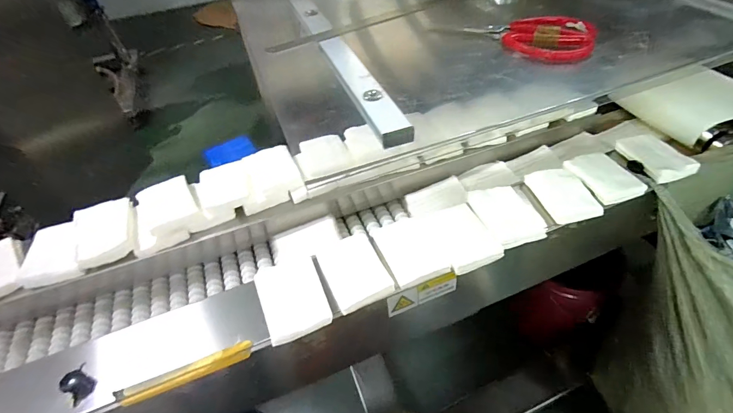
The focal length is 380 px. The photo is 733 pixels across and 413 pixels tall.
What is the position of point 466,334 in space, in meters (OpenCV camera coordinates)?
(0.369, 0.469, 1.371)

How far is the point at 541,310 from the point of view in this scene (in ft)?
4.124

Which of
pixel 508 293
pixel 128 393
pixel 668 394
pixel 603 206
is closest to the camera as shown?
pixel 128 393

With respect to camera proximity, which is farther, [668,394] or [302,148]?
[668,394]

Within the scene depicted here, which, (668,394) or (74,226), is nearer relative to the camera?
(74,226)

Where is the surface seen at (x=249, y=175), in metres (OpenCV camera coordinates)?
(-0.196, -0.052, 0.648)

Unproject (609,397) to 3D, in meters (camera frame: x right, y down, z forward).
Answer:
(0.722, 0.567, 1.089)

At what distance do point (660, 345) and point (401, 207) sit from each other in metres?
0.613

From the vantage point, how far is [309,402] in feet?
4.152

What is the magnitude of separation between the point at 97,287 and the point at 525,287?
1.180 metres

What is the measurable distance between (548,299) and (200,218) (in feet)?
3.690

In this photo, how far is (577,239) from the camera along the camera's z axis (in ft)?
3.723

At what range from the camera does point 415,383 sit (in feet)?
4.474

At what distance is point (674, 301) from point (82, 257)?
961mm

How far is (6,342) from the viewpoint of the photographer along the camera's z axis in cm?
57.1

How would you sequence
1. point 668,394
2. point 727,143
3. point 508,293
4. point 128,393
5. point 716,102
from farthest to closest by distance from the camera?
point 508,293 → point 668,394 → point 716,102 → point 727,143 → point 128,393

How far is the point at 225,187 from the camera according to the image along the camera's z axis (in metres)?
0.626

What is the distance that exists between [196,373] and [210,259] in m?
0.236

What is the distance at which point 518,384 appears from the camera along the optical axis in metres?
1.294

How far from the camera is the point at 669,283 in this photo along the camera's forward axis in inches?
25.55

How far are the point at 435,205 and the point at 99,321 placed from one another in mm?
543

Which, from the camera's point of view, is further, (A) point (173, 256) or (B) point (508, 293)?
(B) point (508, 293)

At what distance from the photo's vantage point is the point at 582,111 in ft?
2.290
